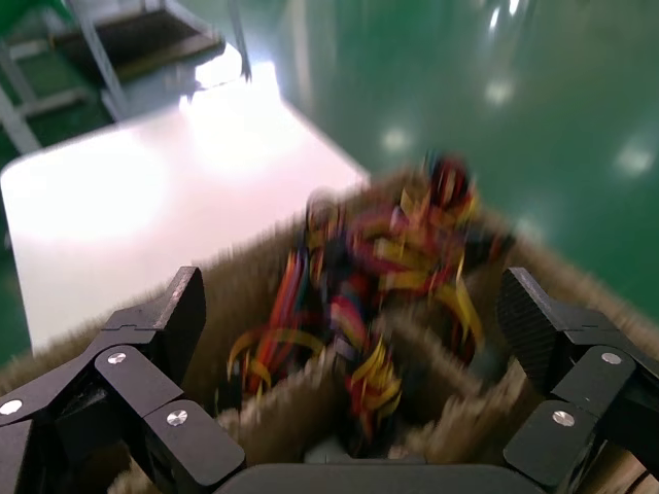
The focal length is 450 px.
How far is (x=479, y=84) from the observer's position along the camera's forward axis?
1.897 meters

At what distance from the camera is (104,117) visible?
1.961m

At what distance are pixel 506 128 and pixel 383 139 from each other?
17.88 inches

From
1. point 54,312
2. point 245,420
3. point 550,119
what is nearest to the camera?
point 245,420

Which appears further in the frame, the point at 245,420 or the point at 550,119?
the point at 550,119

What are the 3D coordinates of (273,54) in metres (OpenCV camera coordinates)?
(-0.280, -0.961, 2.235)

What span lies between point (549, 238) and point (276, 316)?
1.215 m

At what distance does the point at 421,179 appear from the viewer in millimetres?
382

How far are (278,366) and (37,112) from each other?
2245 mm

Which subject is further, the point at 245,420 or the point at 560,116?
the point at 560,116

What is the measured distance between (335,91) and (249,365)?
182.7 centimetres

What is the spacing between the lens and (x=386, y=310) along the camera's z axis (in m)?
0.314

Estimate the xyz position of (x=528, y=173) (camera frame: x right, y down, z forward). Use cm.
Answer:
(66.2, -24.5, 150.3)

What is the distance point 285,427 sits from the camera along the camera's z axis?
28.0 cm

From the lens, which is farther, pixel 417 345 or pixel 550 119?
pixel 550 119

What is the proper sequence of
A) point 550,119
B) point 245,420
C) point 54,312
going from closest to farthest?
point 245,420 < point 54,312 < point 550,119

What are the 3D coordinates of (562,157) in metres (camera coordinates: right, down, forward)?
(0.790, -0.302, 1.531)

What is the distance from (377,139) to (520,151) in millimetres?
509

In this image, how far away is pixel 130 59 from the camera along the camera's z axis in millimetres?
1402

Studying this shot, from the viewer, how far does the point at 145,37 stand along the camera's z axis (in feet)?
4.976

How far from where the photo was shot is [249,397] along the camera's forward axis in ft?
0.971

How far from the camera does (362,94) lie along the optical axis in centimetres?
193.2

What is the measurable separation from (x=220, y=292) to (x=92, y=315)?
0.379 metres
